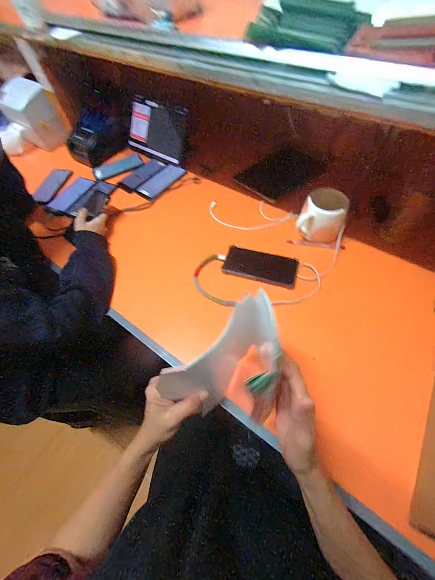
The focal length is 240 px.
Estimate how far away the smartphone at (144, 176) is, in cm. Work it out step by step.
Edges: (123, 189), (158, 161)
True span across the view ≈ 14.5 cm
Span in pixels = sqrt((158 - 123)^2 + (189 - 161)^2) = 45 px
Distance = focal length * true span / span in pixels = 240 * 14.5 / 45 = 77.3 cm
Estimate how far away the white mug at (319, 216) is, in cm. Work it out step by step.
Edges: (334, 189), (311, 242)
True span across the view ≈ 13.6 cm
Span in pixels = sqrt((334 - 311)^2 + (242 - 189)^2) = 58 px
Distance = focal length * true span / span in pixels = 240 * 13.6 / 58 = 56.3 cm
